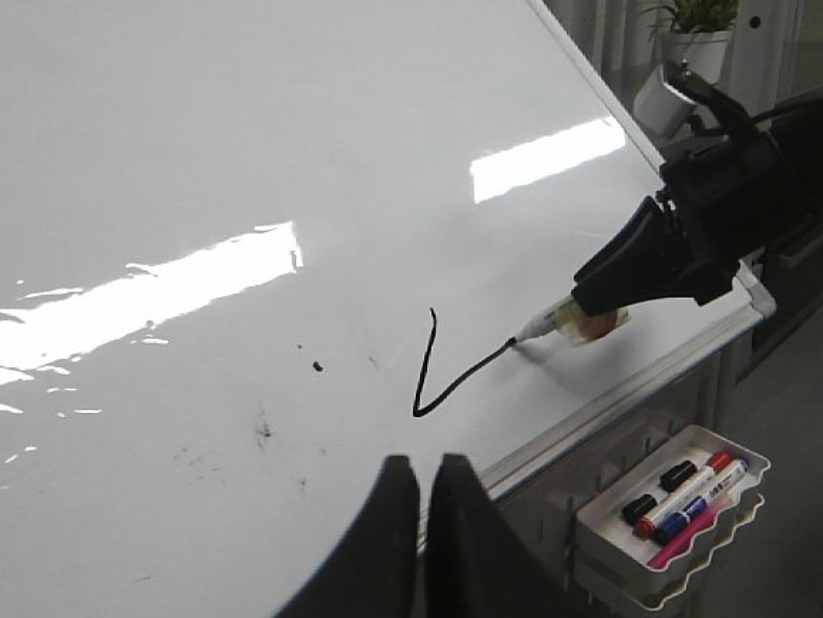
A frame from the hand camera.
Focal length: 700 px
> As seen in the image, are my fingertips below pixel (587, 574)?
No.
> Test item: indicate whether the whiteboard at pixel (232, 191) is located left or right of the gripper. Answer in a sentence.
Horizontally, the whiteboard at pixel (232, 191) is offset from the gripper to the left.
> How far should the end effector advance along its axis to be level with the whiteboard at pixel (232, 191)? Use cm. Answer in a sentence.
Ignoring sideways offset, the whiteboard at pixel (232, 191) is ahead of the fingertips along the approach axis by 35.2cm.
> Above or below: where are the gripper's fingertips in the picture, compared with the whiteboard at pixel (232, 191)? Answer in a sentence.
The gripper's fingertips appear below the whiteboard at pixel (232, 191) in the picture.
